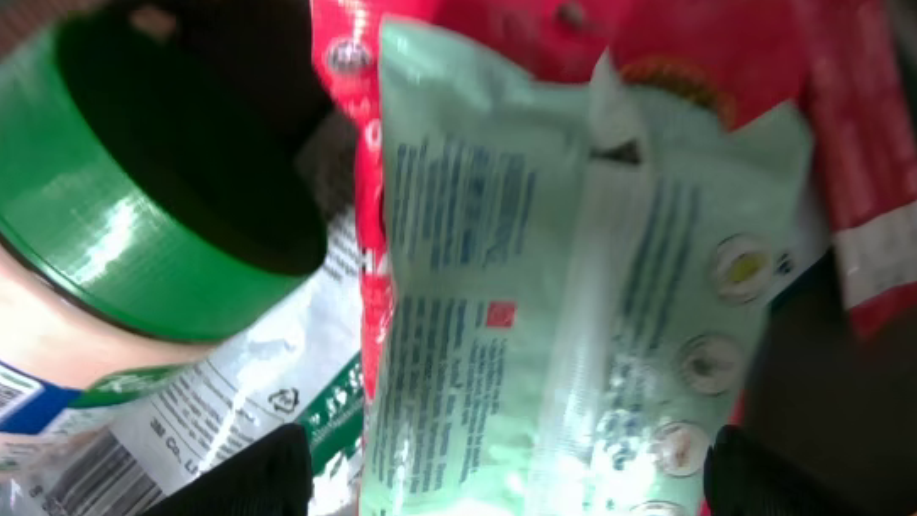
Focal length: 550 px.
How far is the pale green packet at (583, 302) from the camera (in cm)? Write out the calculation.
Physical size ≈ 6.9 cm
Edge pixels: (399, 292), (764, 312)
Size in pixels = √((764 − 399)² + (312 − 292)²) = 366 px
Depth = focal length × physical size ÷ size in pixels = 550 × 6.9 ÷ 366 = 10.4 cm
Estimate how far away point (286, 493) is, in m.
0.09
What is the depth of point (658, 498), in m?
0.11
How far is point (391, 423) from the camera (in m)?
0.11
